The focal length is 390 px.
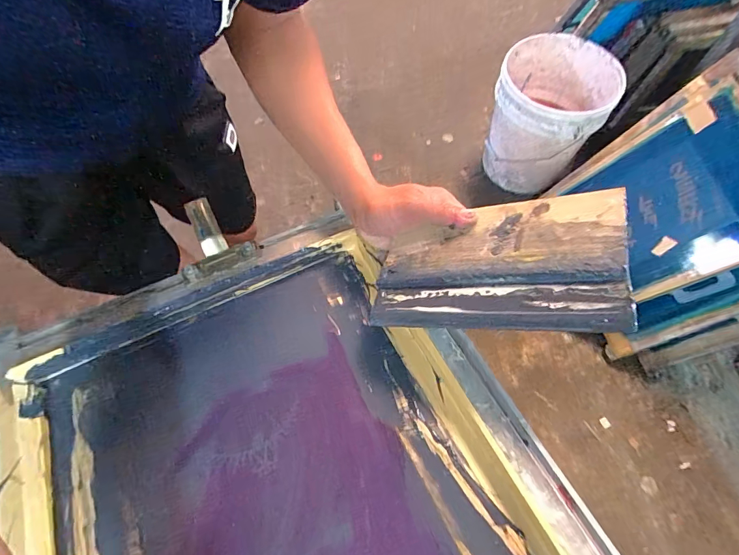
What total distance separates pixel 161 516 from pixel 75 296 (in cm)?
114.6

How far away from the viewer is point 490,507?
1.030 feet

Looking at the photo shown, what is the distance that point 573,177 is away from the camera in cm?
119.7

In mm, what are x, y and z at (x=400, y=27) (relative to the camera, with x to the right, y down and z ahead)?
(142, -1119, 1799)

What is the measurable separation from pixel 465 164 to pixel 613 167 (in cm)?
47.0

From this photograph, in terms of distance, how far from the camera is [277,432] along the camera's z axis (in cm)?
35.2

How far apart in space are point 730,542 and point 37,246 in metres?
1.509

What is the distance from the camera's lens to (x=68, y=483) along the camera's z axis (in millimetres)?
337

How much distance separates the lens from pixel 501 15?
5.767 ft

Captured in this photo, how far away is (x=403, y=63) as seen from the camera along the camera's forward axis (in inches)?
66.48

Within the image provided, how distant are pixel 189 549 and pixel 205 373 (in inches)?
5.73

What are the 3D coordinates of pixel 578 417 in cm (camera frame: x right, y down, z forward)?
(56.6, 38.0, 103.8)

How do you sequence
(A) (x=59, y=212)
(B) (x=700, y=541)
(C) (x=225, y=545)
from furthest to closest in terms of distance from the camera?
(B) (x=700, y=541), (A) (x=59, y=212), (C) (x=225, y=545)

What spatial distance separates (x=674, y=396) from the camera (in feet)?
3.519

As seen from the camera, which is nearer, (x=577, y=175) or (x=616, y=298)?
(x=616, y=298)

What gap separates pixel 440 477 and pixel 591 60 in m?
1.296

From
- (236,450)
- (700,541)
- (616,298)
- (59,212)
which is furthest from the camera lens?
(700,541)

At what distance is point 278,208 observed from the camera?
1322 millimetres

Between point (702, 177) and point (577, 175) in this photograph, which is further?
point (577, 175)

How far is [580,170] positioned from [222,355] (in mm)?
1180

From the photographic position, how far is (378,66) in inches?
64.88

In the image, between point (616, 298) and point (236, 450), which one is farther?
point (236, 450)

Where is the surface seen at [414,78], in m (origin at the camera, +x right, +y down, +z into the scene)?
(0.187, -0.818, 1.645)
